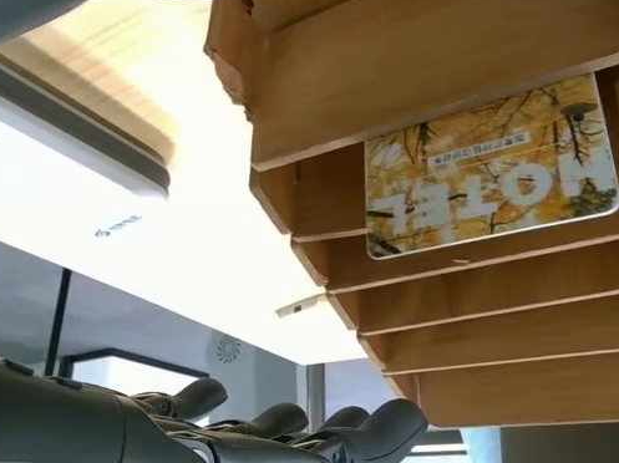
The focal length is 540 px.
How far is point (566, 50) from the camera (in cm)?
11.9
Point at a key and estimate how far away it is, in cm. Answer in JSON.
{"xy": [492, 166], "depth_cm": 12.2}
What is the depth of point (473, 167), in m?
0.124
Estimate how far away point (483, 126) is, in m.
0.127
